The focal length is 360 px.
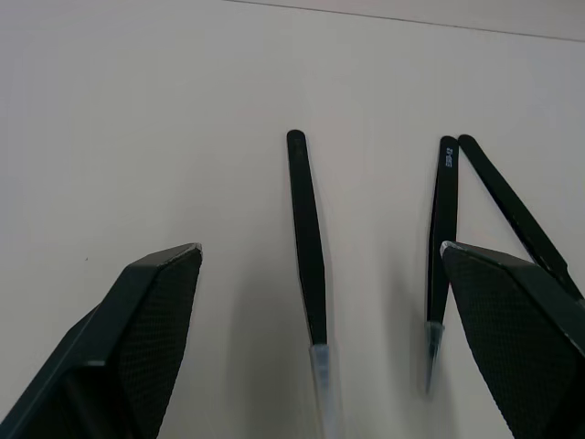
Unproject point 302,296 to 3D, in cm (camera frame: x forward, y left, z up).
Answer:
(12.2, -0.3, -2.6)

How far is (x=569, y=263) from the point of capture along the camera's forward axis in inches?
5.40

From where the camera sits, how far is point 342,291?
12.4cm

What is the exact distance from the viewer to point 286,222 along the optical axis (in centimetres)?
13.8

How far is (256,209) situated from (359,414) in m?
0.08

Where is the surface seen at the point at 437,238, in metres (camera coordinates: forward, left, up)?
(0.139, -0.056, -0.007)

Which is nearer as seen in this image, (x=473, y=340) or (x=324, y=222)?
(x=473, y=340)

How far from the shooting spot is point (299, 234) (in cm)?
13.5

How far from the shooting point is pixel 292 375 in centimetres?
10.8

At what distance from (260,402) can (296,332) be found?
2.3cm

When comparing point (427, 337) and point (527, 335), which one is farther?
point (427, 337)

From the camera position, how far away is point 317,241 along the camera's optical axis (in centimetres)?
13.4

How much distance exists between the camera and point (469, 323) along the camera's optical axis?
0.290 ft

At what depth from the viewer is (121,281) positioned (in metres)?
0.07

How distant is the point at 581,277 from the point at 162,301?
149 millimetres

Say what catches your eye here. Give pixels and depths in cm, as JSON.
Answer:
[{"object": "tweezers", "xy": [305, 233], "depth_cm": 13.6}]

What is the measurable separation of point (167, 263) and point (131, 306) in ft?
0.05

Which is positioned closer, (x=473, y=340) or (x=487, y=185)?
(x=473, y=340)
